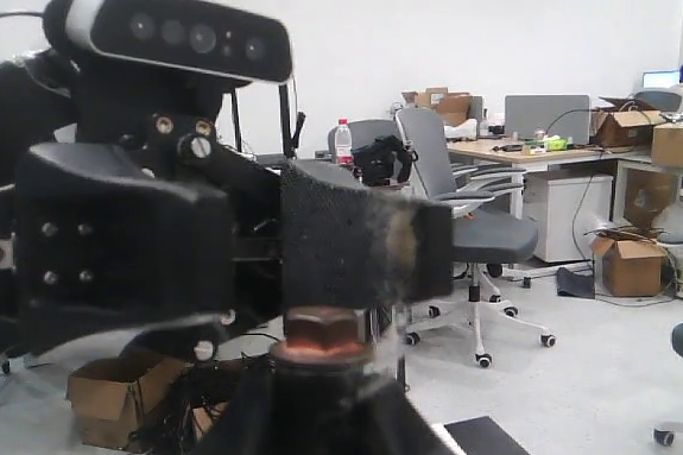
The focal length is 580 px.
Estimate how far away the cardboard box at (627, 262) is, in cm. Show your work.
Actual span: about 31.8 cm
Endpoints: (623, 296), (630, 237)
Span in pixels = sqrt((630 - 623)^2 + (296 - 237)^2) = 59 px
Distance from the camera = focal length * actual span / span in pixels = 580 * 31.8 / 59 = 312.6 cm
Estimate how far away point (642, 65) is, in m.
4.612
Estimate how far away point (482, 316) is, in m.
2.846
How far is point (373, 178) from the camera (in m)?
2.089
